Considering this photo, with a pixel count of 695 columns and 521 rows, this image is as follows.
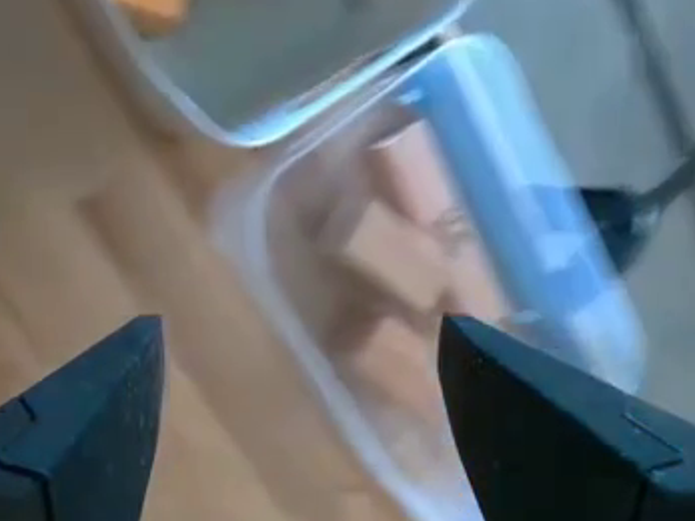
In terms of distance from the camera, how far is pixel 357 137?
0.344 m

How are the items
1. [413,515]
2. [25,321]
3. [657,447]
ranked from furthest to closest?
1. [413,515]
2. [25,321]
3. [657,447]

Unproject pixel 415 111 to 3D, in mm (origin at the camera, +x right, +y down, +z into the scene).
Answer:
(34, -79, 348)

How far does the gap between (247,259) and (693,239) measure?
136.8cm

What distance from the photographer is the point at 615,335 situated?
346 mm

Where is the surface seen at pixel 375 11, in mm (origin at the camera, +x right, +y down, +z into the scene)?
(13, -123, 321)

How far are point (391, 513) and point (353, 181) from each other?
0.190 m

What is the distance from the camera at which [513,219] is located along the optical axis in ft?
1.218

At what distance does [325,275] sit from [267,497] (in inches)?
4.68

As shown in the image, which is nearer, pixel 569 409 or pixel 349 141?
pixel 569 409

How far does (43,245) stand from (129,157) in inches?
2.17

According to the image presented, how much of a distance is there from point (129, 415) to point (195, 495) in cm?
25.9

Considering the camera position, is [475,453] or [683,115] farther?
[683,115]

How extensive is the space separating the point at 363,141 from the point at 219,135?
13.5 cm

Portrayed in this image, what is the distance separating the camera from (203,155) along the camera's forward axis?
0.997 ft

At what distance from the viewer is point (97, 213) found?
27.9 centimetres

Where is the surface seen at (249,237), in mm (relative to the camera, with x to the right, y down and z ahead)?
(-50, -12, 321)

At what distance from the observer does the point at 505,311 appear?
389mm

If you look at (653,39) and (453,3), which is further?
(653,39)

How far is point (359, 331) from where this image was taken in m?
0.361

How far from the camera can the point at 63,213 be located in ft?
0.888

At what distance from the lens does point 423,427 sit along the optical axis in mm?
390

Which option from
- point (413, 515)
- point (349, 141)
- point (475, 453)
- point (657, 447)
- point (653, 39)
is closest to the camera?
point (657, 447)
